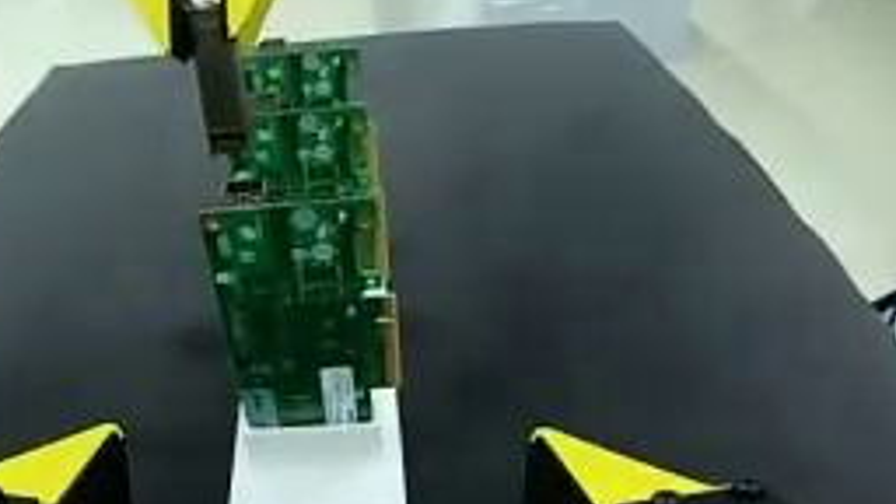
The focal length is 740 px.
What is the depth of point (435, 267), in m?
0.466
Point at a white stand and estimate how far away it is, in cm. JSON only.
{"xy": [320, 477], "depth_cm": 32.1}
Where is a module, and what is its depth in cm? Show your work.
Pixel: (295, 225)
Opposite edges: (204, 246), (382, 227)
Size in the image = sqrt((382 - 204)^2 + (246 - 227)^2) = 179 px
Real size: about 6.5 cm
Depth = focal length * real size / size in the image = 740 * 6.5 / 179 = 26.9 cm
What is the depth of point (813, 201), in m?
1.792
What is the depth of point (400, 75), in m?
0.751
